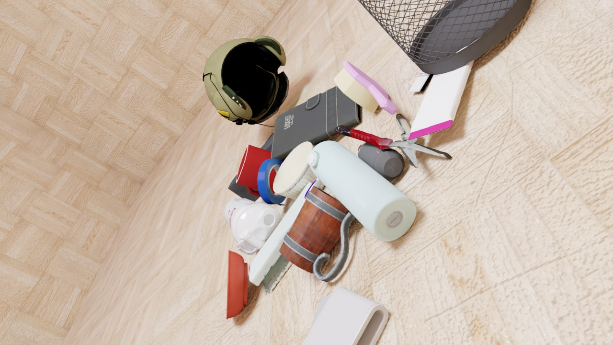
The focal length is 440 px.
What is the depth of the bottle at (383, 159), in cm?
67.1
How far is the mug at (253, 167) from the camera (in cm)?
97.3
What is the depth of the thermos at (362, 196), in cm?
62.2
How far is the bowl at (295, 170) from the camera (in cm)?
83.9
